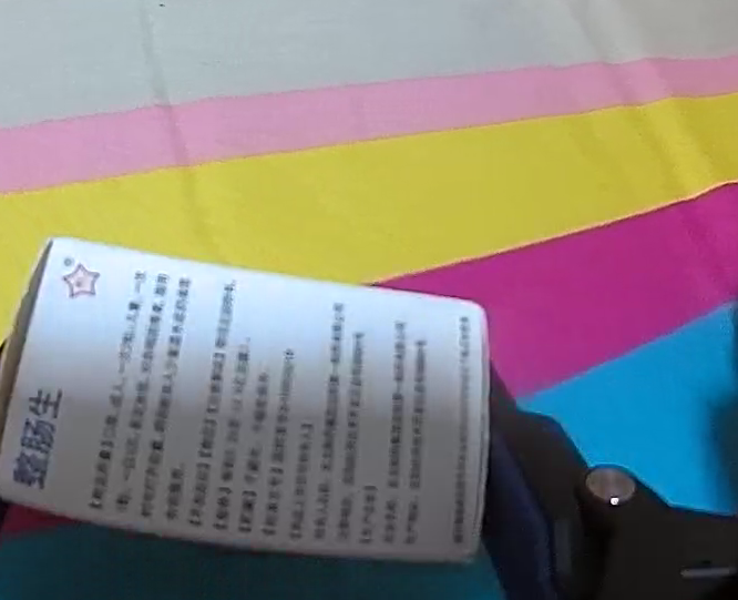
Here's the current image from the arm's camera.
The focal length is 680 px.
From the viewpoint of this photo, the white medicine box at (244,400) is 8.9 cm away.
From the viewpoint of this photo, the spot at pixel (120,588) is 13.0 cm away.
From the viewpoint of this photo, the striped tablecloth at (121,52) is 18.9 cm away.
From the viewpoint of this photo, the spot at pixel (693,540) is 8.1 cm away.
From the viewpoint of this photo, the spot at pixel (622,49) is 26.9 cm away.
From the viewpoint of this photo, the spot at pixel (109,466) is 8.1 cm away.
The spot at pixel (616,44) lies at roughly 26.9 cm from the camera.
The spot at pixel (626,328) lies at roughly 20.2 cm from the camera.
